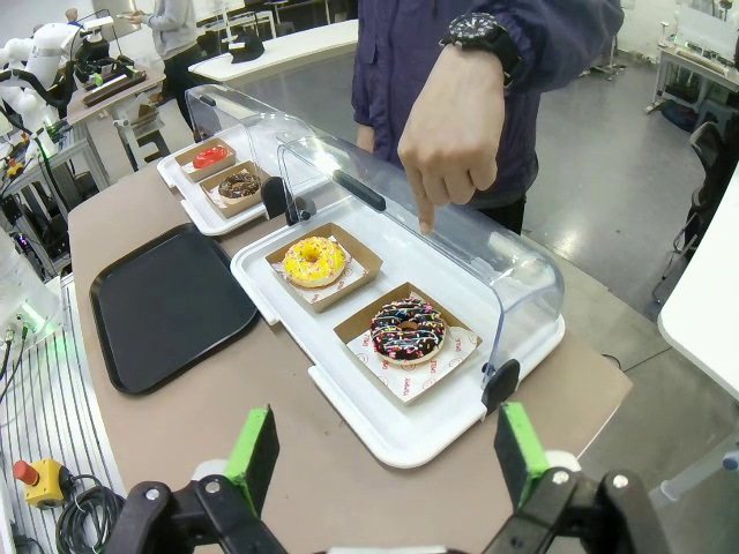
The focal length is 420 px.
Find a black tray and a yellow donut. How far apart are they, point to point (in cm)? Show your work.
Black tray: at (170, 302), depth ≈ 64.3 cm
Yellow donut: at (314, 262), depth ≈ 61.5 cm
Difference across the image ≈ 25.9 cm
Depth difference = 64.3 − 61.5 = 2.8 cm
Distance = √(difference across the image² + depth difference²) = √(25.9² + 2.8²) = 26.1 cm
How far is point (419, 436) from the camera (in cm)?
44.6
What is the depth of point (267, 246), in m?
0.68
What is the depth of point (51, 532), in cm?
49.4
